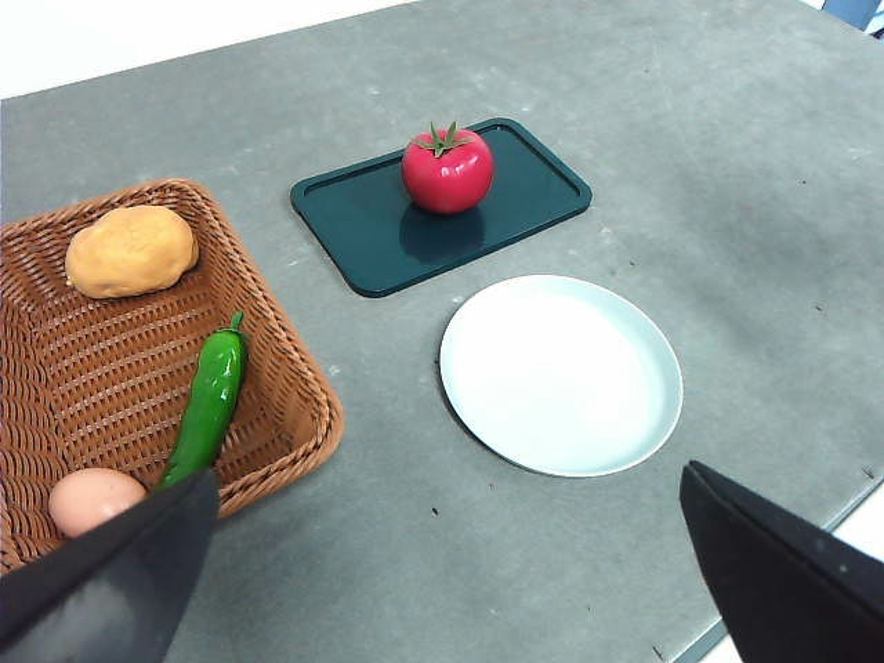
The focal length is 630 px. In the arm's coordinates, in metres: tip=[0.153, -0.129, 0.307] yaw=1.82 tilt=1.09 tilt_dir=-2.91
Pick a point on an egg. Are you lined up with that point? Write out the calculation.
Egg: pixel (91, 499)
Where the gripper would land if it went straight down: below the image
Offset right in the image: about -0.199 m
Offset up in the image: about 0.110 m
Image right, in the arm's axes = (cos(yaw), sin(yaw)) = (cos(1.82), sin(1.82)) = (-0.247, 0.969)
Image up, in the arm's axes = (-sin(yaw), cos(yaw)) = (-0.969, -0.247)
Move = offset right * image right + offset up * image up = -0.199 * (-0.247, 0.969) + 0.110 * (-0.969, -0.247) = (-0.057, -0.220) m
New position = tip + move = (0.153, -0.129) + (-0.057, -0.220) = (0.096, -0.349) m
Length of the move = sqrt((-0.057)^2 + (-0.220)^2) = 0.227 m
Lined up (within 0.02 m)? 0.227 >= 0.02, so no
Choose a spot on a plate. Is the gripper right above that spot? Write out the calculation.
Plate: pixel (562, 375)
Where the gripper would land if it went straight down: below the image
Offset right in the image: about 0.098 m
Offset up in the image: about 0.244 m
Image right, in the arm's axes = (cos(yaw), sin(yaw)) = (cos(1.82), sin(1.82)) = (-0.247, 0.969)
Image up, in the arm's axes = (-sin(yaw), cos(yaw)) = (-0.969, -0.247)
Move = offset right * image right + offset up * image up = 0.098 * (-0.247, 0.969) + 0.244 * (-0.969, -0.247) = (-0.261, 0.035) m
New position = tip + move = (0.153, -0.129) + (-0.261, 0.035) = (-0.108, -0.094) m
Length of the move = sqrt((-0.261)^2 + 0.035^2) = 0.263 m
Lined up (within 0.02 m)? 0.263 >= 0.02, so no
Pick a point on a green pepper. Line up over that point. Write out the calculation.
Green pepper: pixel (209, 401)
Where the gripper would land if it went straight down: below the image
Offset right in the image: about -0.153 m
Offset up in the image: about 0.183 m
Image right, in the arm's axes = (cos(yaw), sin(yaw)) = (cos(1.82), sin(1.82)) = (-0.247, 0.969)
Image up, in the arm's axes = (-sin(yaw), cos(yaw)) = (-0.969, -0.247)
Move = offset right * image right + offset up * image up = -0.153 * (-0.247, 0.969) + 0.183 * (-0.969, -0.247) = (-0.140, -0.193) m
New position = tip + move = (0.153, -0.129) + (-0.140, -0.193) = (0.013, -0.322) m
Length of the move = sqrt((-0.140)^2 + (-0.193)^2) = 0.238 m
Lined up before the move (within 0.02 m)? 0.238 >= 0.02, so no
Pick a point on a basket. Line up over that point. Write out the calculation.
Basket: pixel (83, 375)
Where the gripper would land if it went straight down: below the image
Offset right in the image: about -0.256 m
Offset up in the image: about 0.221 m
Image right, in the arm's axes = (cos(yaw), sin(yaw)) = (cos(1.82), sin(1.82)) = (-0.247, 0.969)
Image up, in the arm's axes = (-sin(yaw), cos(yaw)) = (-0.969, -0.247)
Move = offset right * image right + offset up * image up = -0.256 * (-0.247, 0.969) + 0.221 * (-0.969, -0.247) = (-0.151, -0.303) m
New position = tip + move = (0.153, -0.129) + (-0.151, -0.303) = (0.002, -0.432) m
Length of the move = sqrt((-0.151)^2 + (-0.303)^2) = 0.339 m
Lined up before the move (within 0.02 m)? 0.339 >= 0.02, so no
